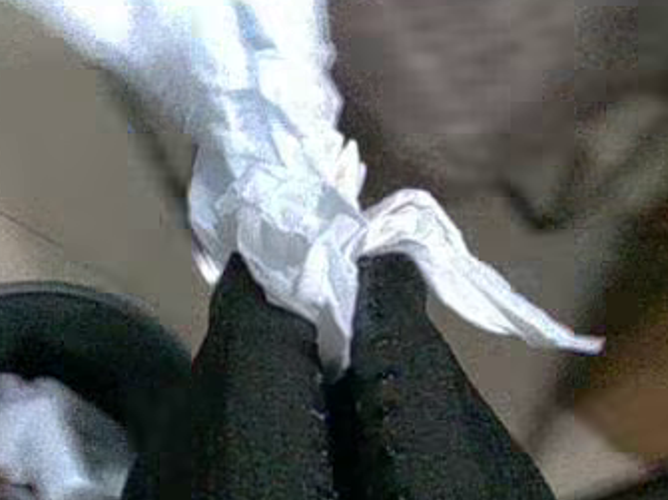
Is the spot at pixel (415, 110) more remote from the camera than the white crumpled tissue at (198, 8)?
Yes
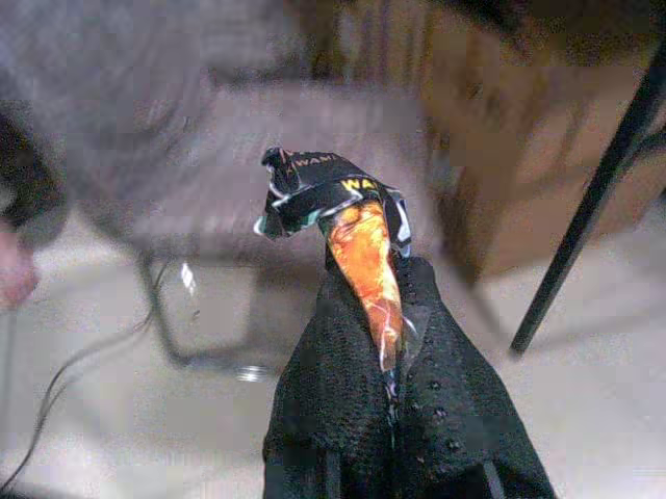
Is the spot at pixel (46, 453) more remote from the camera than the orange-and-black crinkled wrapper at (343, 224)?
Yes
